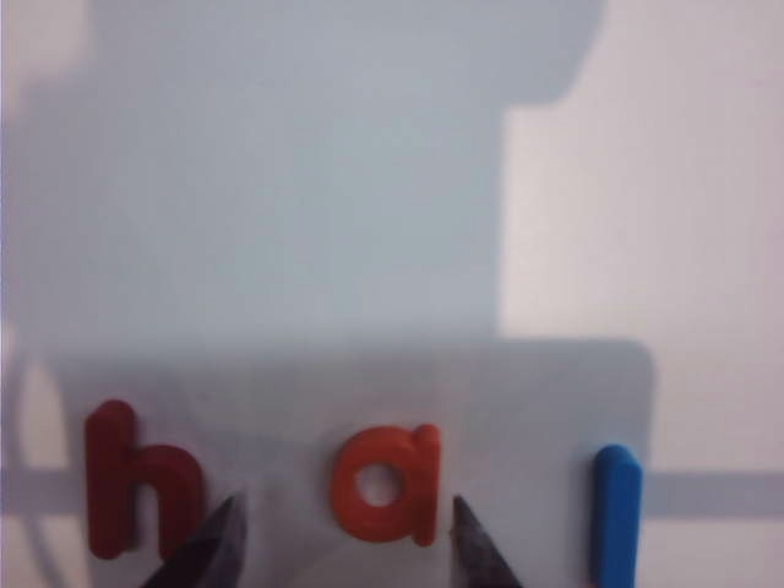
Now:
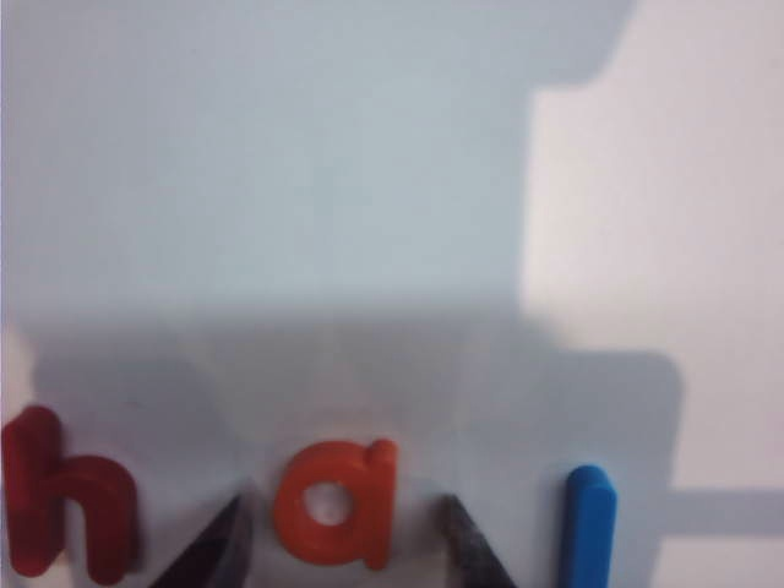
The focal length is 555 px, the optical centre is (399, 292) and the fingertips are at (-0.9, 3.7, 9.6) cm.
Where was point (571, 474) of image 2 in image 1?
[598, 454]
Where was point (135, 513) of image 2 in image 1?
[202, 496]
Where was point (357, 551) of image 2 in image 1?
[405, 529]
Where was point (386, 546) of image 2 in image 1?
[433, 523]
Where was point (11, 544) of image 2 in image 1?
[90, 526]
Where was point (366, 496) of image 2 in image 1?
[413, 477]
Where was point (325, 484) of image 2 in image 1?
[375, 466]
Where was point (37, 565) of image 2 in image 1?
[113, 546]
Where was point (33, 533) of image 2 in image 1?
[110, 516]
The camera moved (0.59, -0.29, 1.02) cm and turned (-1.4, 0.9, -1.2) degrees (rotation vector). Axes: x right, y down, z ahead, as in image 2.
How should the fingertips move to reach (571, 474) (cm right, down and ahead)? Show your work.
Match in image 1: (598, 454)
Lens distortion: small
Without the rotation = (598, 454) rotated by (1.4, -0.9, 1.2) degrees = (584, 443)
Disparity in y = 443 - 474 = -31 px
Pixels from centre = 443 - 292 = 151 px
Depth = (focal length · move down - pixels from centre · move ahead) / disparity = (555 · (-0.29) - 151 · 1.02) / (-31) = (-160.95 - 154.02) / (-31) = -314.97 / (-31) = 10.2 cm
Right of the camera = (x - centre x) · depth / focal length = (571 - 399) · 10.2 / 555 = 3.2 cm
Down from the camera = (y - centre y) · depth / focal length = (474 - 292) · 10.2 / 555 = 3.3 cm
From the fingertips = (right, down, depth) - fingertips = (3.2, 3.3, 10.2) - (-0.9, 3.7, 9.6) = (4.1, -0.4, 0.6) cm
Between the fingers? maybe
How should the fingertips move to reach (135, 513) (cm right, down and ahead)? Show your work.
Match in image 1: (202, 496)
Lens distortion: small
Without the rotation = (202, 496) rotated by (1.4, -0.9, 1.2) degrees = (190, 478)
Disparity in x = 190 - 135 = 55 px
Pixels from centre = 190 - 399 = -209 px
Depth = (focal length · move right - pixels from centre · move ahead) / disparity = (555 · 0.59 - (-209) · 1.02) / 55 = (327.45 - (-213.18)) / 55 = 540.63 / 55 = 9.8 cm
Right of the camera = (x - centre x) · depth / focal length = (135 - 399) · 9.8 / 555 = -4.7 cm
Down from the camera = (y - centre y) · depth / focal length = (513 - 292) · 9.8 / 555 = 3.9 cm
From the fingertips = (right, down, depth) - fingertips = (-4.7, 3.9, 9.8) - (-0.9, 3.7, 9.6) = (-3.8, 0.2, 0.2) cm
Between the fingers? maybe
